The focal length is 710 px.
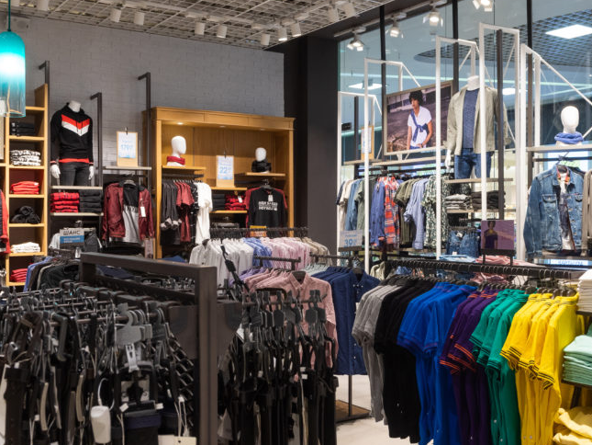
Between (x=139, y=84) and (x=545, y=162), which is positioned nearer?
(x=545, y=162)

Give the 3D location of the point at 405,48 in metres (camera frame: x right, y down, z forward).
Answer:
(1.31, -2.08, 8.47)

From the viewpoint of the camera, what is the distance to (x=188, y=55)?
29.1 ft

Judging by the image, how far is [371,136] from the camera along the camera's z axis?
281 inches

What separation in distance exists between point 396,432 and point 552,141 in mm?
4490

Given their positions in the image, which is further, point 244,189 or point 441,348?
point 244,189

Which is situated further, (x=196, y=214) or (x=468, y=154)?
(x=196, y=214)

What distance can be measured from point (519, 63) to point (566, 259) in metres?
1.79

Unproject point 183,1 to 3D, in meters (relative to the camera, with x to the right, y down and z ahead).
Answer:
(-1.18, -2.32, 7.50)

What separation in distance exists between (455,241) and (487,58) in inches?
90.6

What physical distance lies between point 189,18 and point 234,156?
183 centimetres

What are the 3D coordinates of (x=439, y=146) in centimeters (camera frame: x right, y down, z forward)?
(127, -67, 627)

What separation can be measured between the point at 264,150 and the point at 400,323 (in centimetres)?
569

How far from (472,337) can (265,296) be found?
44.1 inches

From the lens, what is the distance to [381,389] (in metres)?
3.50

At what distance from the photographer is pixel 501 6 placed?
7.28 meters

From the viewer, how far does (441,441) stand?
10.3 feet

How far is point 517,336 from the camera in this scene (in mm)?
2823

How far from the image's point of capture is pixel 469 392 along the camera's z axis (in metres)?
3.05

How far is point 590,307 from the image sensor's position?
9.04 feet

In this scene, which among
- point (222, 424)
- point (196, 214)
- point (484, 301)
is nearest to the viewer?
point (222, 424)

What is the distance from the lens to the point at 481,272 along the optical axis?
11.5 ft

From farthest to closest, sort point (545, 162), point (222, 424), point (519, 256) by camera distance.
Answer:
point (545, 162), point (519, 256), point (222, 424)
